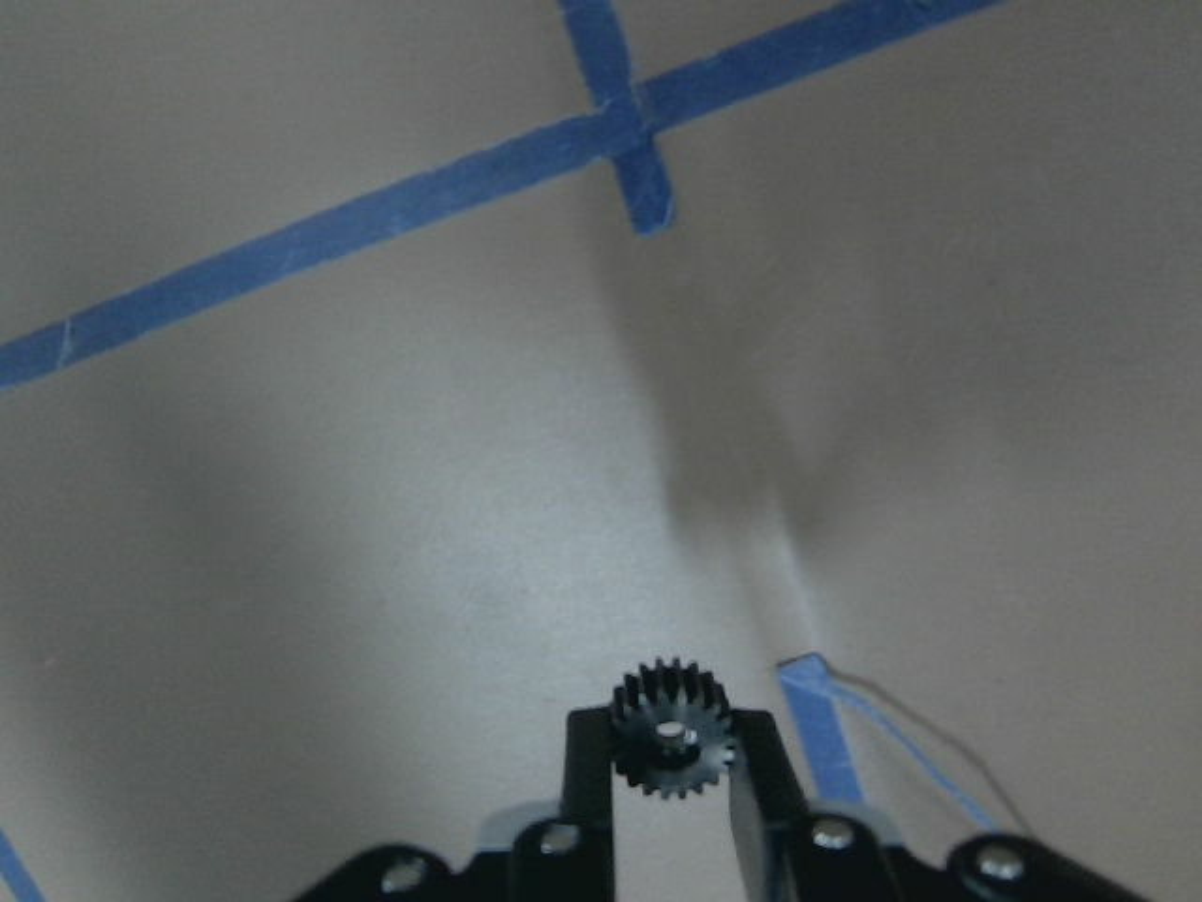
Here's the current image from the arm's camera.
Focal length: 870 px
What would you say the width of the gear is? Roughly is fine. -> 2 centimetres.
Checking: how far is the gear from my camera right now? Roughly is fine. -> 15 centimetres.
